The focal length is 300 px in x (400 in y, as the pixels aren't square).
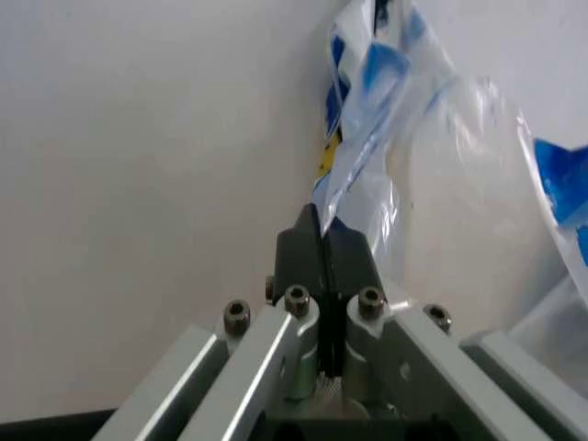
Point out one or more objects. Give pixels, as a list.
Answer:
- bag (413, 138)

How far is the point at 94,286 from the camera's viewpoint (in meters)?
0.402

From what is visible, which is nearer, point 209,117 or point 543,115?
point 209,117

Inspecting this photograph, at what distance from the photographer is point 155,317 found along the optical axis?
1.464 feet

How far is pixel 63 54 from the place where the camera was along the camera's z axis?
0.306 metres

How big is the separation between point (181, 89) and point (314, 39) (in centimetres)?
16.9

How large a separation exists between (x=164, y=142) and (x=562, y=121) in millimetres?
682

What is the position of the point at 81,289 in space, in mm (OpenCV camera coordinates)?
(-284, 68, 399)

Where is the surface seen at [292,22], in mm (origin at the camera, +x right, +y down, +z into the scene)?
(1, -180, 357)

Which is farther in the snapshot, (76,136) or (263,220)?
(263,220)

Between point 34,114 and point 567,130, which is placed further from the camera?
point 567,130

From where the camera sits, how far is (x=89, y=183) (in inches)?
14.03

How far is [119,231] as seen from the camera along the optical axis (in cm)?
38.7

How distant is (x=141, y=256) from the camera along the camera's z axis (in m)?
0.407

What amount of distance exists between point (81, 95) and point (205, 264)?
0.216 m

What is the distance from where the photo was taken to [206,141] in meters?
0.378

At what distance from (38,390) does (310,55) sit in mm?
527

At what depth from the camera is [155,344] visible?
462 mm
